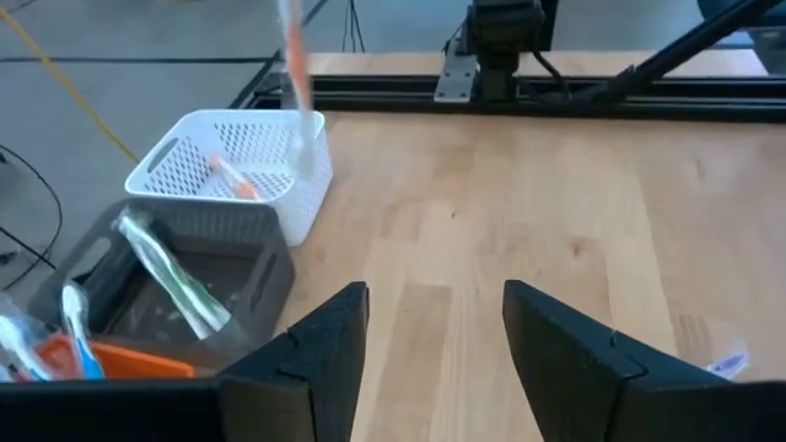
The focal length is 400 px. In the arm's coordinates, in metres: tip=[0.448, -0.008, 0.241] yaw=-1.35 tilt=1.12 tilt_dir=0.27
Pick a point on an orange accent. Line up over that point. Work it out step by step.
Orange accent: pixel (127, 364)
Where the gripper would land: below the image
Offset right in the image ≈ -0.249 m
Offset up in the image ≈ 0.077 m
Image right, in the arm's axes = (cos(yaw), sin(yaw)) = (cos(-1.35), sin(-1.35)) = (0.219, -0.976)
Image up, in the arm's axes = (-sin(yaw), cos(yaw)) = (0.976, 0.219)
Move = offset right · image right + offset up · image up = -0.249 · (0.219, -0.976) + 0.077 · (0.976, 0.219) = (0.021, 0.260) m
New position = tip + move = (0.448, -0.008) + (0.021, 0.260) = (0.469, 0.252) m
Length of the move = √(0.021² + 0.260²) = 0.261 m
Already lined up (within 0.02 m)? 0.261 ≥ 0.02, so no
